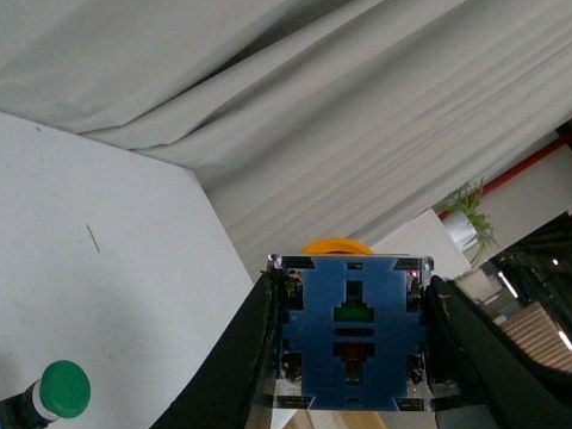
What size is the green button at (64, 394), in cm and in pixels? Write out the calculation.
True size ≈ 3.6 cm
Edges: (64, 360), (64, 417)
Size in the image = 417 − 360 = 57 px
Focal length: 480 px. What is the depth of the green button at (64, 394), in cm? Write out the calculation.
Distance from the camera = focal length × true size ÷ size in the image = 480 × 3.6 ÷ 57 = 30.3 cm
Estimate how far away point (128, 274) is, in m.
0.574
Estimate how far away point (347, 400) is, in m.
0.092
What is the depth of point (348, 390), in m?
0.092
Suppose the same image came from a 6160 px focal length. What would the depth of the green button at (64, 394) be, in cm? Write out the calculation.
Distance from the camera = focal length × true size ÷ size in the image = 6160 × 3.6 ÷ 57 = 389.1 cm
